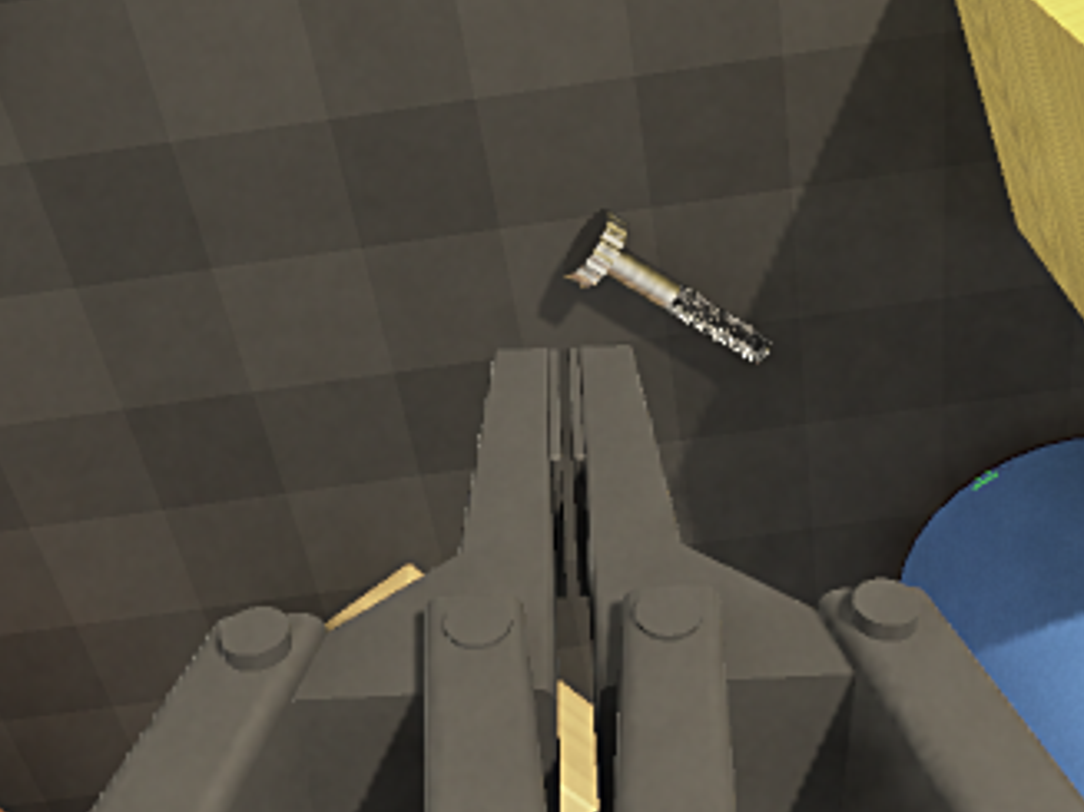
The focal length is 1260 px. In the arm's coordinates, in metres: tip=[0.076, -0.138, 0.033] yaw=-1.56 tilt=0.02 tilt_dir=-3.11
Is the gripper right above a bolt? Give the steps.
Bolt: at (608, 256)
Where the gripper would land: (554, 127)
Gap right in the picture ≈ 0.007 m
Gap up in the picture ≈ -0.016 m
Picture right, in the arm's axes = (cos(yaw), sin(yaw)) = (cos(-1.56), sin(-1.56)) = (0.011, -1.000)
Picture up, in the arm's axes = (-sin(yaw), cos(yaw)) = (1.000, 0.011)
Move = gap right · picture right + gap up · picture up = 0.007 · (0.011, -1.000) + (-0.016) · (1.000, 0.011) = (-0.016, -0.007) m
Goal = tip + move = (0.076, -0.138) + (-0.016, -0.007) = (0.060, -0.145) m
Length of the move = √((-0.016)² + (-0.007)²) = 0.017 m
Lined up (within 0.02 m)? 0.017 < 0.02, so yes
